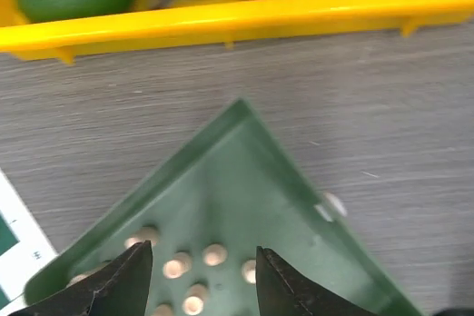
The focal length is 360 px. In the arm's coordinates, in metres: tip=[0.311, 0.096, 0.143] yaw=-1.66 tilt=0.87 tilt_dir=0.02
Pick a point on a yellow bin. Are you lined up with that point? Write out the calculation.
Yellow bin: at (189, 26)
Going straight down, the gripper lands at: (226, 234)
Gap right in the image ≈ -0.019 m
Gap up in the image ≈ 0.134 m
Image right, in the arm's axes = (cos(yaw), sin(yaw)) = (cos(-1.66), sin(-1.66)) = (-0.089, -0.996)
Image up, in the arm's axes = (-sin(yaw), cos(yaw)) = (0.996, -0.089)
Move = gap right × image right + gap up × image up = -0.019 × (-0.089, -0.996) + 0.134 × (0.996, -0.089) = (0.135, 0.007) m
Target = tip + move = (0.311, 0.096) + (0.135, 0.007) = (0.446, 0.103) m
Distance to move = √(0.135² + 0.007²) = 0.135 m
Lined up (within 0.02 m)? 0.135 ≥ 0.02, so no
